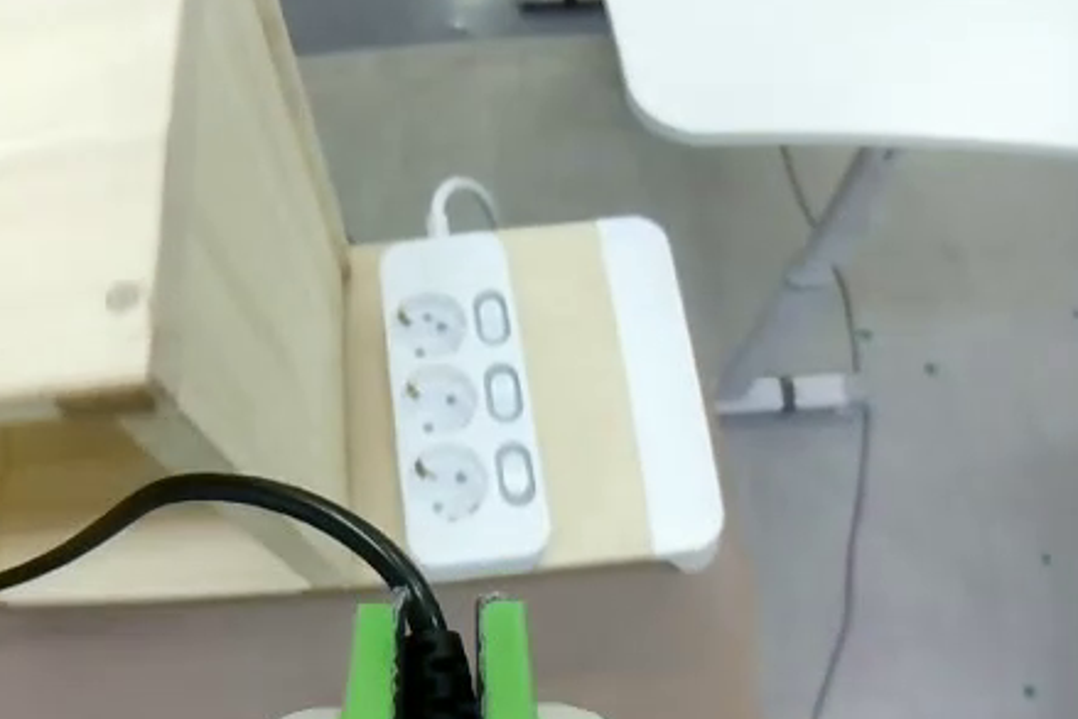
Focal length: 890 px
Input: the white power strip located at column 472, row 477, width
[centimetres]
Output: 6.9 centimetres
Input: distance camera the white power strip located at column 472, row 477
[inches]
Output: 16.8 inches
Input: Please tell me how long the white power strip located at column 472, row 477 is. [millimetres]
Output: 180 millimetres
